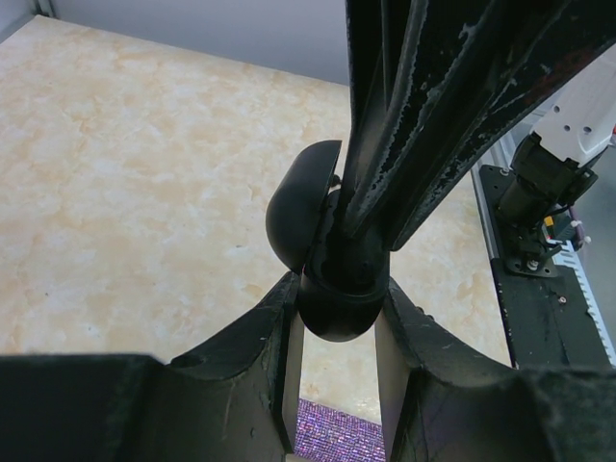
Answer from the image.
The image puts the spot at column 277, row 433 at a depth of 8.1 cm.
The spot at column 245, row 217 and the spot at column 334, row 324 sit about 38.9 cm from each other.
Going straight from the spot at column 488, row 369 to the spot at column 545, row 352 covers 44.5 cm.
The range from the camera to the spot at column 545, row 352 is 43.2 cm.
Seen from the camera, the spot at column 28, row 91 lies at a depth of 56.6 cm.
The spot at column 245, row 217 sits 48.9 cm from the camera.
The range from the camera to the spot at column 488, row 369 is 6.6 cm.
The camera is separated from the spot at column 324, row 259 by 10.6 cm.
